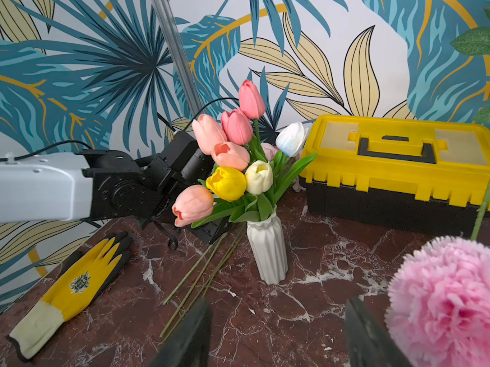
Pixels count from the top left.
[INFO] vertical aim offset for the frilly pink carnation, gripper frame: down by 2.0 cm
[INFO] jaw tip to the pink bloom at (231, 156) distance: 19.7 cm
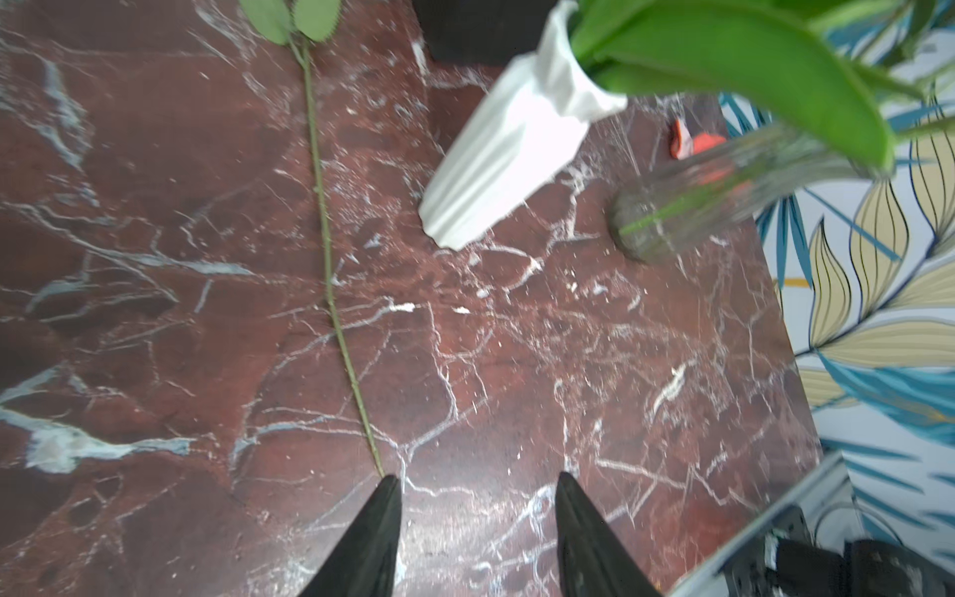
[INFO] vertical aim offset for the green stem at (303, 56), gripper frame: up by 13.0 cm
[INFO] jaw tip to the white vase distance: 15.8 cm
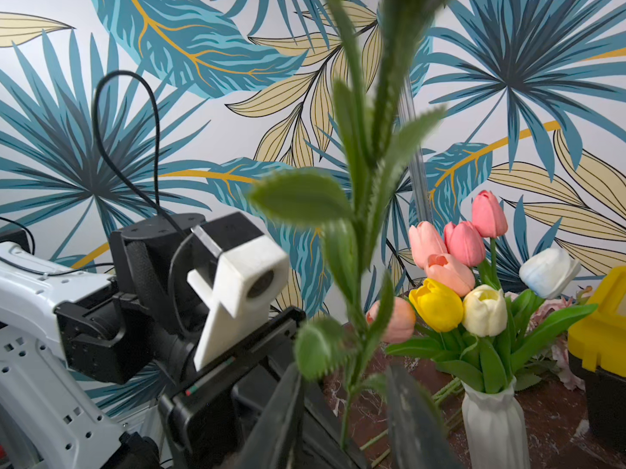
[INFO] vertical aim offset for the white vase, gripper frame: down by 21.2 cm
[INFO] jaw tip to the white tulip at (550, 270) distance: 23.1 cm
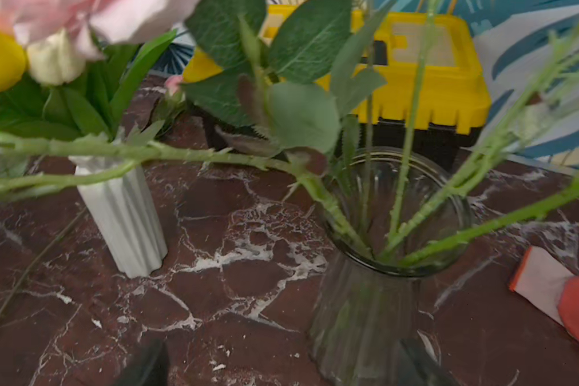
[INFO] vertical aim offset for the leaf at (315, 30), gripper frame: up by 5.4 cm
